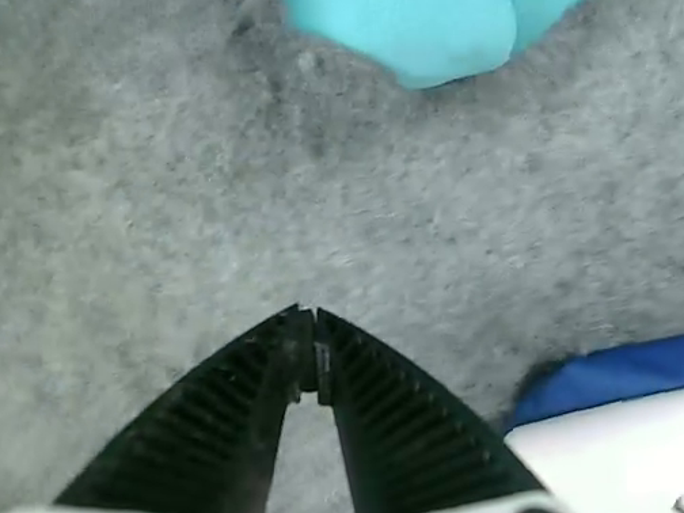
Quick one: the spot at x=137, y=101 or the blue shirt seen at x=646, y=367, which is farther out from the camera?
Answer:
That's the blue shirt seen at x=646, y=367.
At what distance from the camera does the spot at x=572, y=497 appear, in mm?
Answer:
Maybe 199 millimetres.
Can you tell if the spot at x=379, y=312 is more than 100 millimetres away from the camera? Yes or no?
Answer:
yes
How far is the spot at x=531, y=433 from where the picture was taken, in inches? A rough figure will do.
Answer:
Depth: 8 inches.
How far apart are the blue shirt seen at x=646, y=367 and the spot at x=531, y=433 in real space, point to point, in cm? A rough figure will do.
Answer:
It's about 5 centimetres.
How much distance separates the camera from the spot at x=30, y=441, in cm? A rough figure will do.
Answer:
The camera is 24 centimetres from the spot at x=30, y=441.
